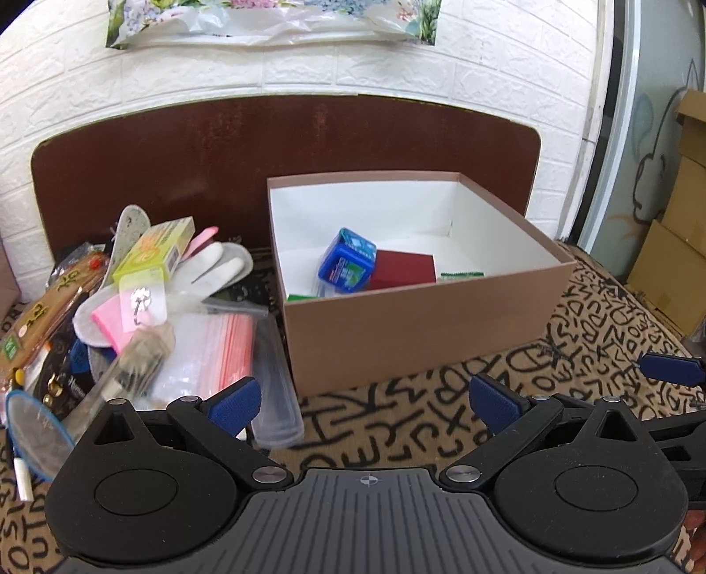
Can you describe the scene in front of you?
An open box holding a few small items sits on a patterned cloth, with a pile of assorted household things to its left. Behind them are a dark brown board and a white brick-patterned wall, and cardboard boxes are stacked at the right. Parts of your black gripper fill the bottom of the view.

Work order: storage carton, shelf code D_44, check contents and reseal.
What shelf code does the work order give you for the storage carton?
D_44

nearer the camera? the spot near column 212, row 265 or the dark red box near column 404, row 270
the spot near column 212, row 265

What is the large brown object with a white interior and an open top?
It is an open box with a few items inside.

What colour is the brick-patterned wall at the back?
White

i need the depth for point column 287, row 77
approximately 36.5 centimetres

